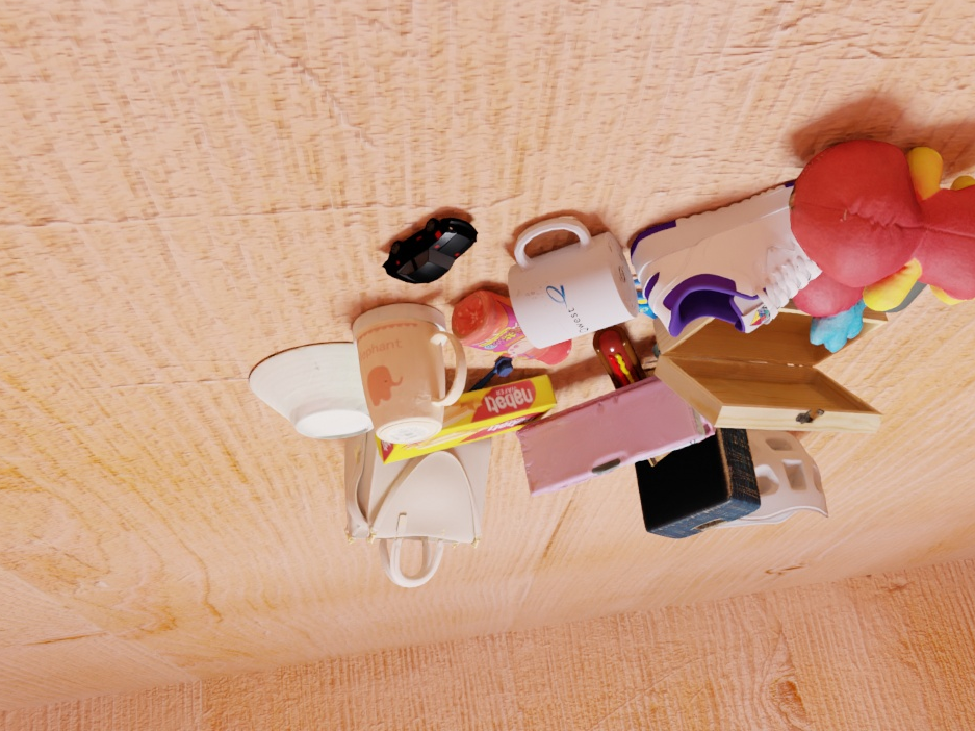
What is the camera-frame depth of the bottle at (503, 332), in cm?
98.4
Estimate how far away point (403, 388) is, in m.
0.89
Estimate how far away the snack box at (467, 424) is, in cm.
112.6
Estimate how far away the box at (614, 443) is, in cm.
111.7
